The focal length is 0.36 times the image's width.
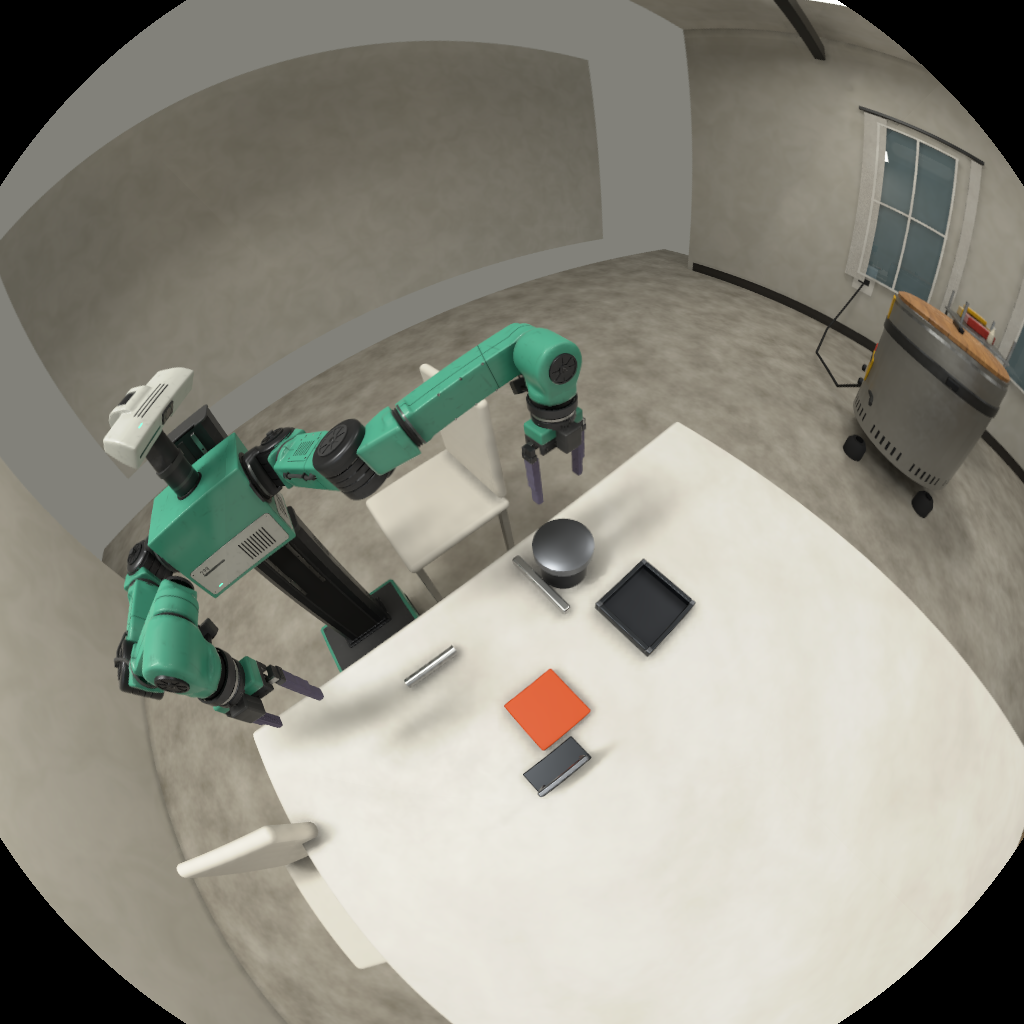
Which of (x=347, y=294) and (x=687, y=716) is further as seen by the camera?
(x=347, y=294)

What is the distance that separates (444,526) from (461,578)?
1.592ft

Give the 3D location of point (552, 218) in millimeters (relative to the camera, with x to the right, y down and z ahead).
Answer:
(741, -5366, 5159)

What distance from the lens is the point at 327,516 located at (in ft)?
6.780

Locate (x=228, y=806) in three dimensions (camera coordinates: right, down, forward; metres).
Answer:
(-1.414, 1.469, 0.994)

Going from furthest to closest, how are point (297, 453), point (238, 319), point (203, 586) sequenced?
point (238, 319), point (203, 586), point (297, 453)

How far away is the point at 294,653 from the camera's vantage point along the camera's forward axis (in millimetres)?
1528

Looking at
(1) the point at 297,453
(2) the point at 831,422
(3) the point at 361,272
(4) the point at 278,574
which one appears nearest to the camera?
(1) the point at 297,453

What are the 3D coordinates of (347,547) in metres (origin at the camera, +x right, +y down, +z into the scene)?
(-0.920, 0.198, 1.899)

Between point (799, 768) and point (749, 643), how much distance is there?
0.317 meters

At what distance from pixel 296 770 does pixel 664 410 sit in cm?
261.1

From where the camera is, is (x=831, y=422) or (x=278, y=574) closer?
(x=278, y=574)

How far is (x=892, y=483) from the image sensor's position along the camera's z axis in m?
1.624

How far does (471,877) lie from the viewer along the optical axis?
43.5cm

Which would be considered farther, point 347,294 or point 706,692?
point 347,294

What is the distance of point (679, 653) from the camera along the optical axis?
2.187ft

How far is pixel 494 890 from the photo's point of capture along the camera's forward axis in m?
0.414

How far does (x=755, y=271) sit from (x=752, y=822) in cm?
593.9

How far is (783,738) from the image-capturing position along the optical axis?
0.501 m

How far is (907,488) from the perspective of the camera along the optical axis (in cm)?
157.1

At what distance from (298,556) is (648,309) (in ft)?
13.104

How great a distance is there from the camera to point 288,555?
2.875ft

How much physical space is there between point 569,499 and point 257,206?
5.004 meters
